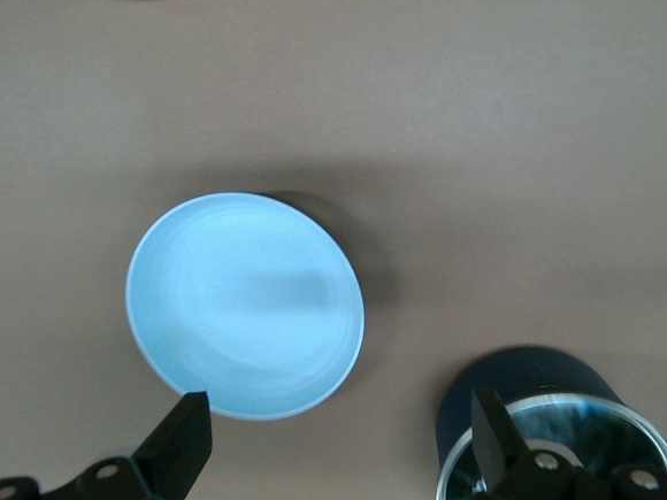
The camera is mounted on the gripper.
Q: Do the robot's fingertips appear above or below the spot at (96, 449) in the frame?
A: above
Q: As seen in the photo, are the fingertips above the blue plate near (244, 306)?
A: no
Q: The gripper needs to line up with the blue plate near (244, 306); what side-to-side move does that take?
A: 9.7 cm to the left
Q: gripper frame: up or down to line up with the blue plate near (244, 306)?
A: down
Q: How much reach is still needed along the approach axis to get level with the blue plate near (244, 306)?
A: 22.1 cm
